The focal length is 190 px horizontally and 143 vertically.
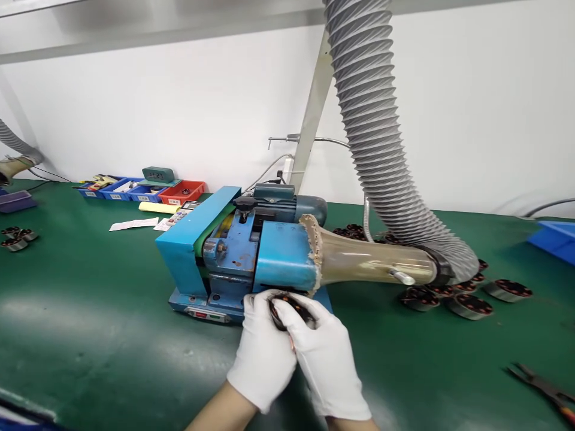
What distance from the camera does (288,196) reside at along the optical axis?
469 mm

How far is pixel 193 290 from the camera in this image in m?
0.290

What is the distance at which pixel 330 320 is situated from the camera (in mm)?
235

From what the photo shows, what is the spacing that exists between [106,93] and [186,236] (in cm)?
87.2

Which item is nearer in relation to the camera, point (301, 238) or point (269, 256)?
point (269, 256)

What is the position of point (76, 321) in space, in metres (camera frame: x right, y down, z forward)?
(-0.387, 0.269, 0.251)

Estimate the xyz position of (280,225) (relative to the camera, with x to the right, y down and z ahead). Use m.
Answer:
(-0.014, 0.024, 0.342)

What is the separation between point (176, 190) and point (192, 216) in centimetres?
61.0

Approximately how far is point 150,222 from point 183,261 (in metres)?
0.450

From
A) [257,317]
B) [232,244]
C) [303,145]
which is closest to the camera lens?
[257,317]

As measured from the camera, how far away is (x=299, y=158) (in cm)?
63.5

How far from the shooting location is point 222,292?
30.4cm

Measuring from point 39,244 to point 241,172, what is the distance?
782 millimetres

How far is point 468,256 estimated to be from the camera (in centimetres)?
36.3

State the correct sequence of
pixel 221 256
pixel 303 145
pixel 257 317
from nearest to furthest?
pixel 257 317 < pixel 221 256 < pixel 303 145

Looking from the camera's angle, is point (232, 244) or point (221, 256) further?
point (232, 244)

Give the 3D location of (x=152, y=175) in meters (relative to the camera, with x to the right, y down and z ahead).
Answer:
(-0.594, -0.241, 0.700)

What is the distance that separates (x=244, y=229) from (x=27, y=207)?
1005 mm

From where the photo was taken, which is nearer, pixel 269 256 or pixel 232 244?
pixel 269 256

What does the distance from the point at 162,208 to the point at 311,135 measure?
578 mm

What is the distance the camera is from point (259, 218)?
17.42 inches

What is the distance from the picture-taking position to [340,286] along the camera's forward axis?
495mm

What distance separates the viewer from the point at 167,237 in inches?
7.98
